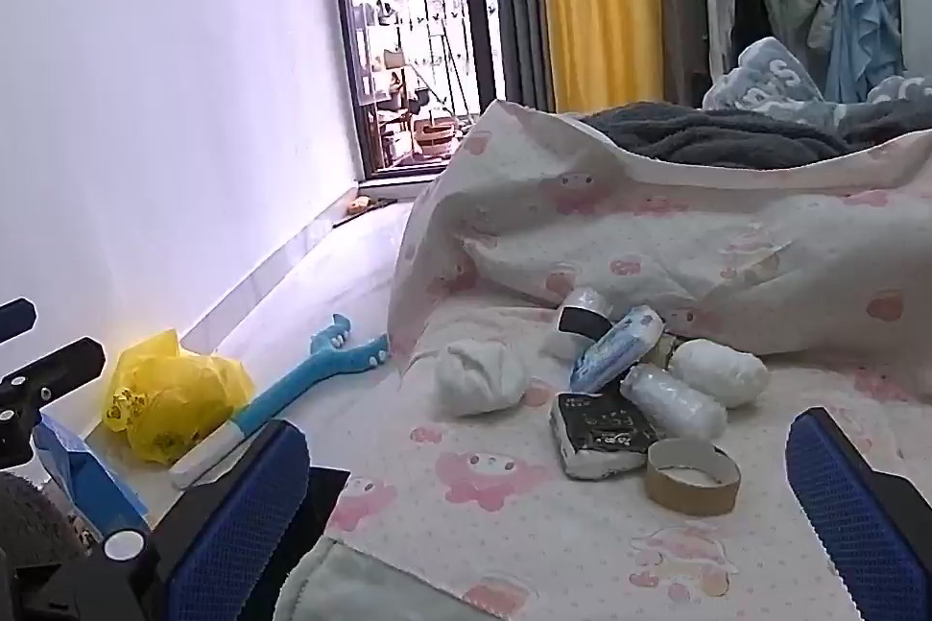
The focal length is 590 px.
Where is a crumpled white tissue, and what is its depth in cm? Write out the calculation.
Location: (479, 377)
Endpoints: (435, 378), (529, 378)
Apparent size = 529 - 435 = 94 px
True size ≈ 6.5 cm
Depth = focal length · true size / apparent size = 590 · 6.5 / 94 = 40.8 cm
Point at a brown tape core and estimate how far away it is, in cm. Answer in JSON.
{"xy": [691, 475], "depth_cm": 30.4}
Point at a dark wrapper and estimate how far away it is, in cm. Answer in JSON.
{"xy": [598, 433], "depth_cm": 34.0}
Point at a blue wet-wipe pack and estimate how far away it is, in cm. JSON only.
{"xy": [614, 347], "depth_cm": 39.8}
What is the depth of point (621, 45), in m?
2.08
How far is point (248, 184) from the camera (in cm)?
165.5
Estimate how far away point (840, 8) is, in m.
1.84
